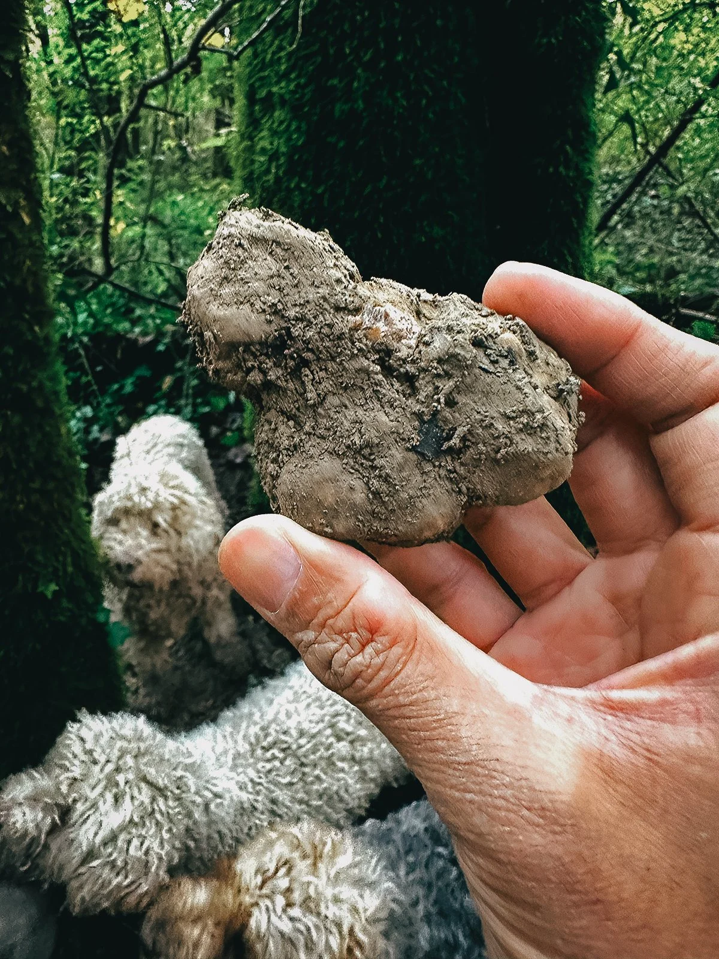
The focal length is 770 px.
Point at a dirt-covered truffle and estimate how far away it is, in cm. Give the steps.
Location: (374, 386)
Opposite edges: (190, 276), (549, 489)
Size in pixels = √((549 − 190)² + (489 − 276)²) = 417 px
True size ≈ 8.8 cm
Depth = focal length × true size / size in pixels = 770 × 8.8 / 417 = 16.2 cm
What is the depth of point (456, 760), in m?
0.157
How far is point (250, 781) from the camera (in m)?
0.239
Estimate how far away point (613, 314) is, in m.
0.196
